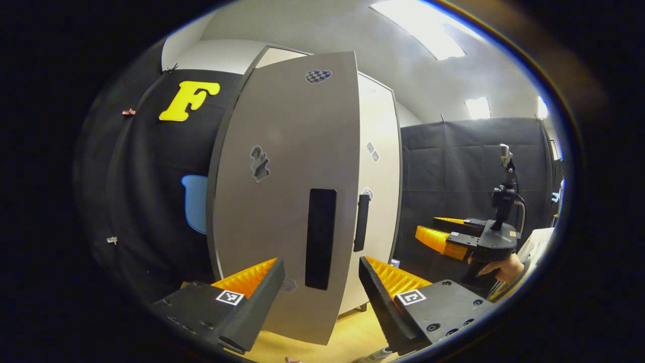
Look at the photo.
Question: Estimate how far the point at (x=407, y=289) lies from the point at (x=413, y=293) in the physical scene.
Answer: Just about 14 millimeters.

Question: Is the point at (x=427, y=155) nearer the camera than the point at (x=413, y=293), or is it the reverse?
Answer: The point at (x=413, y=293).

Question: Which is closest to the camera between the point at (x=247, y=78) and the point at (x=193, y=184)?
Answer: It's the point at (x=247, y=78).

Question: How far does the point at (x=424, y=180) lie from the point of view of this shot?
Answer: The depth is 1108 millimeters.

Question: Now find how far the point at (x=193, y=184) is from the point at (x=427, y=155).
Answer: Close to 1582 millimeters.

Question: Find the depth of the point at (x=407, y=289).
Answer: Roughly 74 millimeters from the viewpoint.

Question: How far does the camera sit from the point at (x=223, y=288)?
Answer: Estimated at 73 millimeters.

